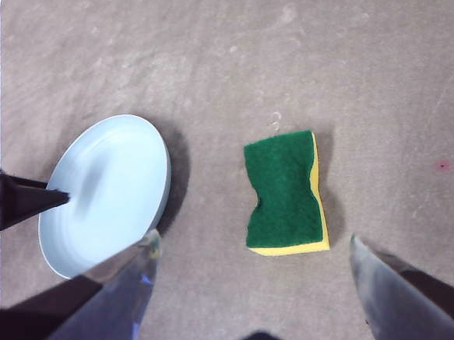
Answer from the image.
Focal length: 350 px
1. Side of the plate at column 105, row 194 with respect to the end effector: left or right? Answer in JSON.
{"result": "left"}
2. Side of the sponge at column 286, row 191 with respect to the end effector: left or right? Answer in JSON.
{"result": "right"}
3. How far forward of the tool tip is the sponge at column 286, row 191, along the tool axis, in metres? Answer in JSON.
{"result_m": 0.156}
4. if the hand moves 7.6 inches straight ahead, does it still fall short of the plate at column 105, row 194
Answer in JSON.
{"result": true}
